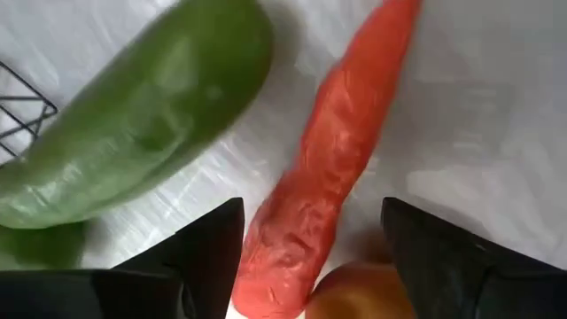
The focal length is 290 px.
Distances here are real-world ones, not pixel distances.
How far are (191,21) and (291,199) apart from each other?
69 mm

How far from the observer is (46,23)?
13.5 centimetres

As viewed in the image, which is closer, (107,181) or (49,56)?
(107,181)

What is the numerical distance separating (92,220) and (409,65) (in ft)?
0.654

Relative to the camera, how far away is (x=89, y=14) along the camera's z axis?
0.128 metres

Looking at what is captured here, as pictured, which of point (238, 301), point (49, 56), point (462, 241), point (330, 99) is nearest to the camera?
point (462, 241)

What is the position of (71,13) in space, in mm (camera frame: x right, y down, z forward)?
(-98, -68, 130)

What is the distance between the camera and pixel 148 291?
4.7cm

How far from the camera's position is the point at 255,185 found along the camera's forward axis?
0.143 metres

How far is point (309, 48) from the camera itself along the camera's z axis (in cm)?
11.3

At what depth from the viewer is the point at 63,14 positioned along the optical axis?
13.1 centimetres

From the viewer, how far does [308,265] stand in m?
0.112

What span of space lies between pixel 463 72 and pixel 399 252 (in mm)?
70

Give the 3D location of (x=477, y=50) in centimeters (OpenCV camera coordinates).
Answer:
(6.8, -3.9, 10.1)

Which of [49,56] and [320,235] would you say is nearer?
[320,235]

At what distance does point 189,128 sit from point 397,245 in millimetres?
82

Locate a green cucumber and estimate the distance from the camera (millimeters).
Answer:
[142, 124], 100 millimeters

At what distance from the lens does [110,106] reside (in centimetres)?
10.1
